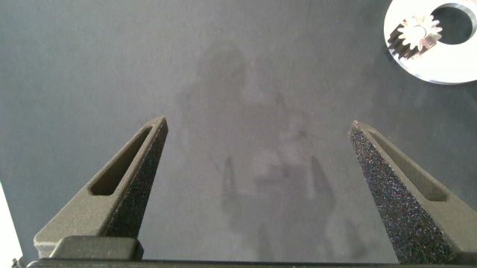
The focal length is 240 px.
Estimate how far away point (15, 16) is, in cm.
36.7
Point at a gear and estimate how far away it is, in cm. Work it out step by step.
Pixel: (414, 36)
Edges: (404, 21), (425, 52)
Size in pixels = √((425 - 404)² + (52 - 21)²) = 37 px
Physical size ≈ 3.9 cm
Depth = focal length × physical size / size in pixels = 240 × 3.9 / 37 = 25.3 cm
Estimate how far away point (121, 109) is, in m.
0.327
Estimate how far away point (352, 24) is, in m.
0.295
